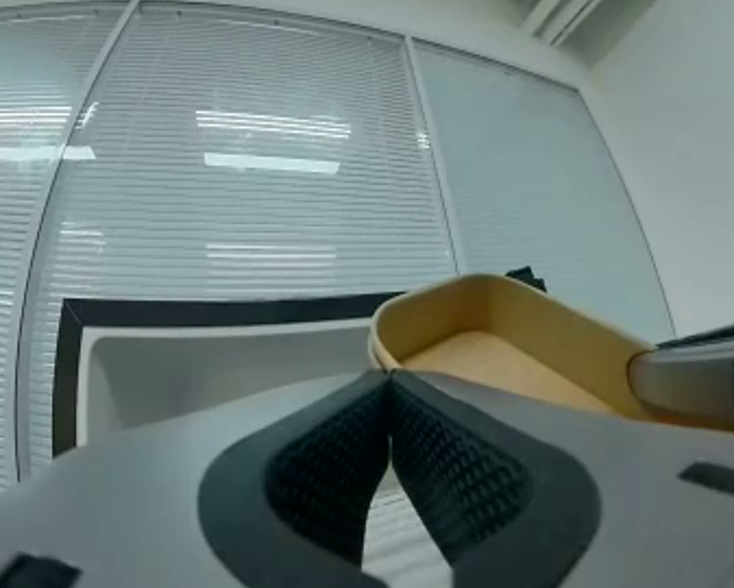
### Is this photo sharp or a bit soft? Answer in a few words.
A bit soft and blurry

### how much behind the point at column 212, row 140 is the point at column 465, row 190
About 20.6 centimeters

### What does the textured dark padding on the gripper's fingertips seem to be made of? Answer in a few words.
Rubber or soft plastic

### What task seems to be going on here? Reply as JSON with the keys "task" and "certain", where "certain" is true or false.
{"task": "handling or moving a tan open container", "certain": false}

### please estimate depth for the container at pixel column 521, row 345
About 19.9 centimeters

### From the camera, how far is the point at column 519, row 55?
About 125.9 centimeters

